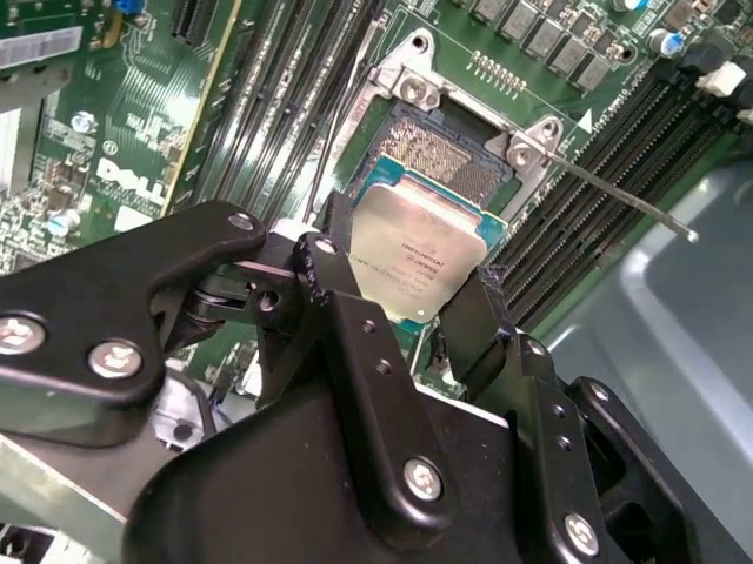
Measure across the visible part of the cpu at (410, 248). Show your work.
True span ≈ 4.2 cm
Edges: (353, 214), (465, 281)
Span in the image = √((465 - 353)² + (281 - 214)²) = 131 px
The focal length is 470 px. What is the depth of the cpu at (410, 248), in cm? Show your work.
Distance from the camera = focal length × true span / span in the image = 470 × 4.2 / 131 = 15.1 cm
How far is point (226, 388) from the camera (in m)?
0.236
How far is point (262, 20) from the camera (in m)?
0.149
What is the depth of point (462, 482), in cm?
7.3
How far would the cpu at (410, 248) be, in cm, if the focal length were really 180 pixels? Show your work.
Distance from the camera = focal length × true span / span in the image = 180 × 4.2 / 131 = 5.8 cm
